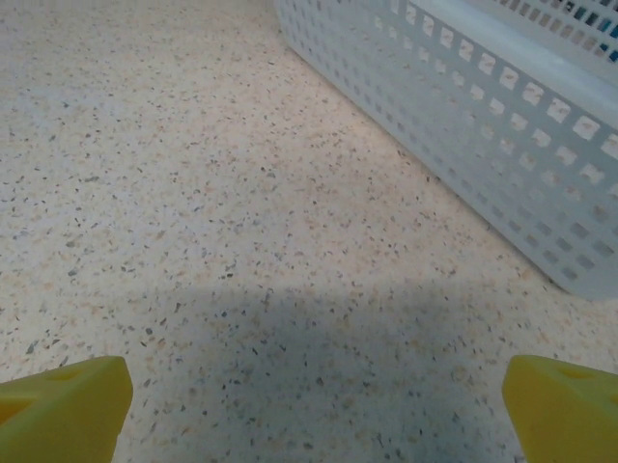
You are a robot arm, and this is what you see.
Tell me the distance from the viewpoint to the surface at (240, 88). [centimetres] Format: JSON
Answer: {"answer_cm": 26.9}
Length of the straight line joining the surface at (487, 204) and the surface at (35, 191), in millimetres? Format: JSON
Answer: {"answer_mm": 243}
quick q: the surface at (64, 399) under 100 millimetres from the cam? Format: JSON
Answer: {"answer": true}
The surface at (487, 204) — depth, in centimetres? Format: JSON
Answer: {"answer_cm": 19.7}
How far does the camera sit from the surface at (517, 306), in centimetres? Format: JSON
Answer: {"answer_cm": 18.3}
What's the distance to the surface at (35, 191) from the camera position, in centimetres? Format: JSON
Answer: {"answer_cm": 20.4}
